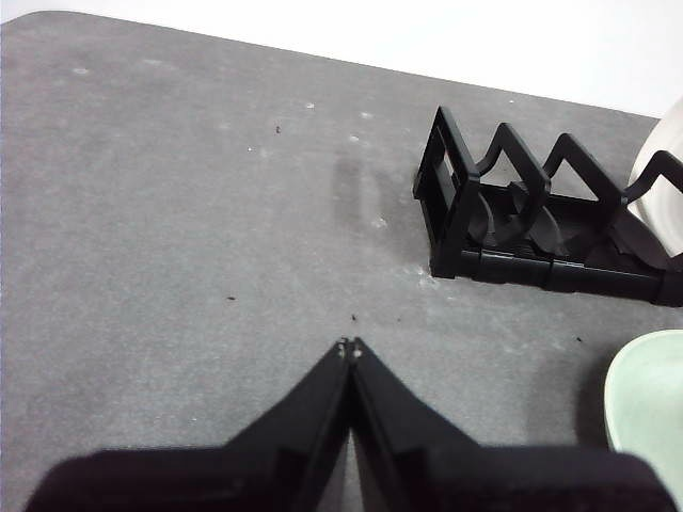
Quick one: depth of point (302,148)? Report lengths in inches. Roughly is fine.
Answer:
About 18 in.
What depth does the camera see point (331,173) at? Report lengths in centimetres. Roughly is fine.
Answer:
Its depth is about 42 cm.
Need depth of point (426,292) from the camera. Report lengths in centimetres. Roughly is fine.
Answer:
Estimated at 32 cm.
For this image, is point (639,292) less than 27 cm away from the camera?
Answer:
No
